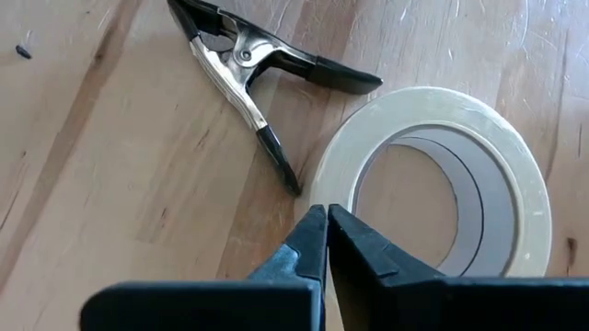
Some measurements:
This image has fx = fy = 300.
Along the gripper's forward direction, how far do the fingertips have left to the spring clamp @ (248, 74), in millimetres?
roughly 44 millimetres
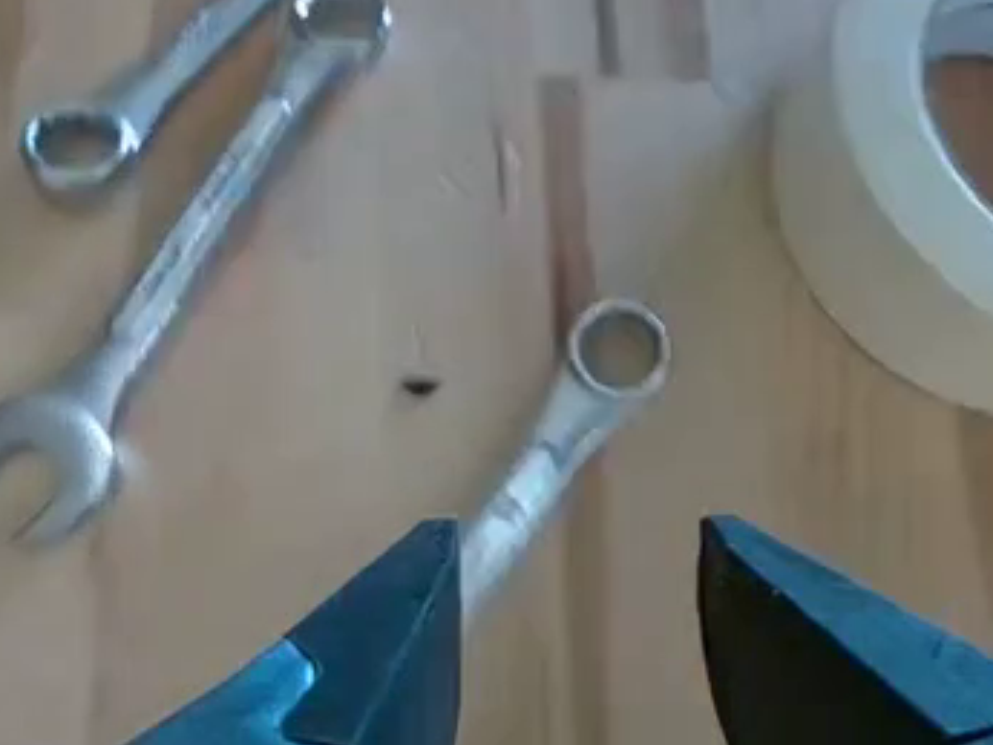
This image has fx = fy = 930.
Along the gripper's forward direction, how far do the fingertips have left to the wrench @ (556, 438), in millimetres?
roughly 77 millimetres
